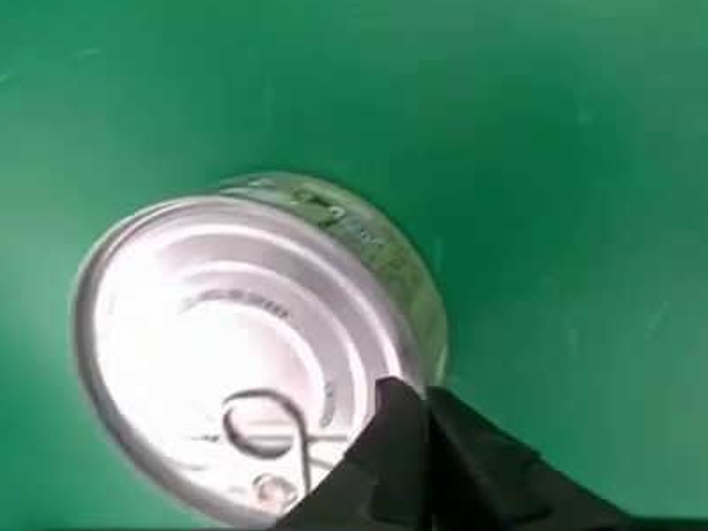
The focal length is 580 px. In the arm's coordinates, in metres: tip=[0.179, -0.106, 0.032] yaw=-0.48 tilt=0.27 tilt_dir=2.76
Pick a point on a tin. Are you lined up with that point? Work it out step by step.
Tin: pixel (257, 296)
Spot straight below the gripper: (455, 328)
Gap right in the image ≈ -0.040 m
Gap up in the image ≈ 0.014 m
Image right, in the arm's axes = (cos(yaw), sin(yaw)) = (cos(-0.48), sin(-0.48)) = (0.887, -0.462)
Image up, in the arm's axes = (-sin(yaw), cos(yaw)) = (0.462, 0.887)
Move = gap right × image right + gap up × image up = -0.040 × (0.887, -0.462) + 0.014 × (0.462, 0.887) = (-0.029, 0.031) m
Goal = tip + move = (0.179, -0.106) + (-0.029, 0.031) = (0.150, -0.075) m
Length of the move = √((-0.029)² + 0.031²) = 0.042 m
Lined up (within 0.02 m)? 0.042 ≥ 0.02, so no
